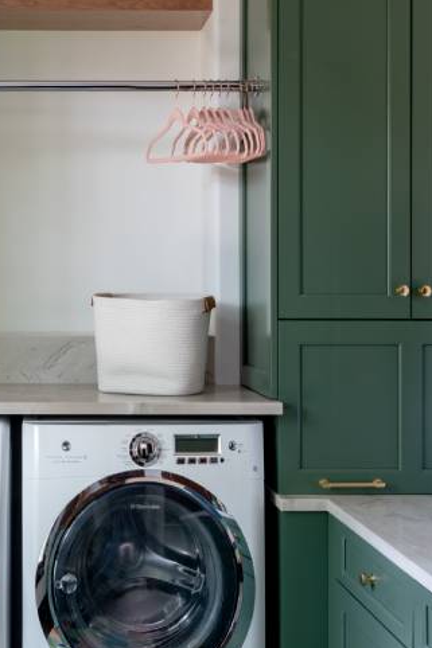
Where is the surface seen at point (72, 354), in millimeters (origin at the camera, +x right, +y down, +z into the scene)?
(-405, 85, 3484)

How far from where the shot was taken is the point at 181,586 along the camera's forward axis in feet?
9.33

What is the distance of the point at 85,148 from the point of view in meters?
3.65

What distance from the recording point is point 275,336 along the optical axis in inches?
114

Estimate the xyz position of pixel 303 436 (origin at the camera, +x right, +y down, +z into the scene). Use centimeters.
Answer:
(20, 26, 288)

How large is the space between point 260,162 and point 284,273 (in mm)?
342

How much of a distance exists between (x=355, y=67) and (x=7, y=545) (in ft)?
4.44

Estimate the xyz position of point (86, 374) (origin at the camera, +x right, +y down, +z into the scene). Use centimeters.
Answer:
(-37, 14, 351)

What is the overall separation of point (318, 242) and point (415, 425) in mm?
478

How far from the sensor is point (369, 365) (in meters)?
2.91

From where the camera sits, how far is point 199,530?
112 inches

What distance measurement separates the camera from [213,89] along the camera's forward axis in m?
3.22

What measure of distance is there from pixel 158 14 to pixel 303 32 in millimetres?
698

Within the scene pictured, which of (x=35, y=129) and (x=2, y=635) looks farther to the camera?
(x=35, y=129)

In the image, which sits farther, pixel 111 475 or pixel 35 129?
pixel 35 129

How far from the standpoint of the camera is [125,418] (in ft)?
9.36

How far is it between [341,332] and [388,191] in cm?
34

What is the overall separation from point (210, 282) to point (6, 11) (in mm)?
916

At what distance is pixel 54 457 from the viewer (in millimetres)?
2797

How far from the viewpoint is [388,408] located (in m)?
2.90
